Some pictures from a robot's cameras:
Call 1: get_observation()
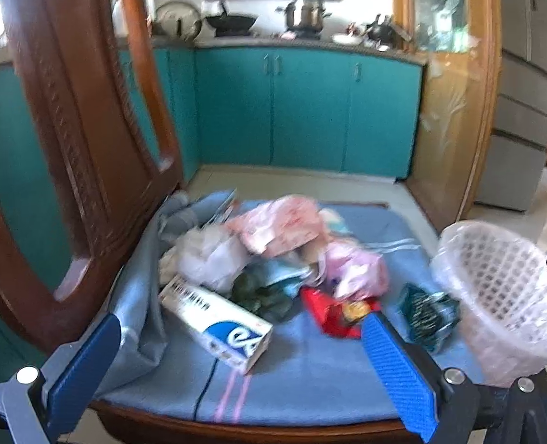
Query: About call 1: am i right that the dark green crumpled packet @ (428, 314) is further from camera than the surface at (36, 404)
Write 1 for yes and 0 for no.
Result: 1
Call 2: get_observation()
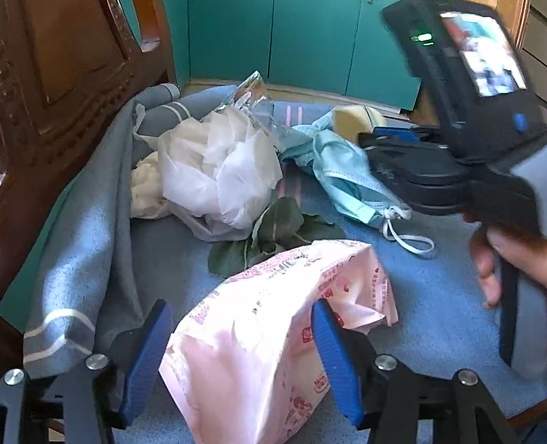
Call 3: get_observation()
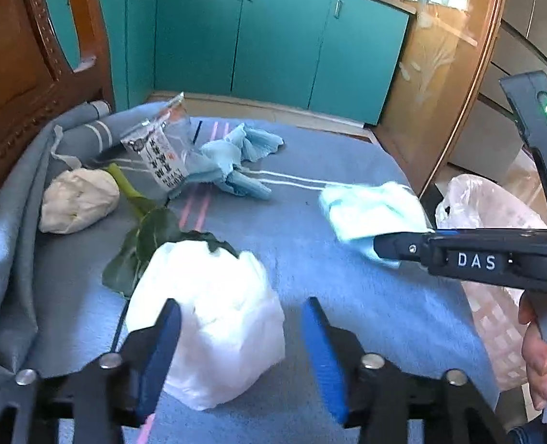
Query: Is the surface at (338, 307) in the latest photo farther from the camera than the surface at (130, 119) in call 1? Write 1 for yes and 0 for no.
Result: 0
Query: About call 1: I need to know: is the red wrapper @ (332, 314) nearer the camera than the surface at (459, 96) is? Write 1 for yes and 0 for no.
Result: 1
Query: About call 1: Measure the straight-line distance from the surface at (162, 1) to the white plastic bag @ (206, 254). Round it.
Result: 221 cm
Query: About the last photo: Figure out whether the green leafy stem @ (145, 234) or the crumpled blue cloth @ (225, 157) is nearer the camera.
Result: The green leafy stem
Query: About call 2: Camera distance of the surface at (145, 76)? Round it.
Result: 27 cm
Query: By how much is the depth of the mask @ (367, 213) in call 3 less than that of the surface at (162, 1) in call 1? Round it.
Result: 138 cm
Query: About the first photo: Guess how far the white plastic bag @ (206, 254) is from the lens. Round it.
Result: 30 cm
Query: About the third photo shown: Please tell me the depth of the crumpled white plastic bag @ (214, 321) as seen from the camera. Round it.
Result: 12 cm
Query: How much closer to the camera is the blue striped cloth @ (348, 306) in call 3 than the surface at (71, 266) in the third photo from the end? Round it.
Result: 3 cm
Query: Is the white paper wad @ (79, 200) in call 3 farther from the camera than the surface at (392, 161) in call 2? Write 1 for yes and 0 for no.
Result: 1
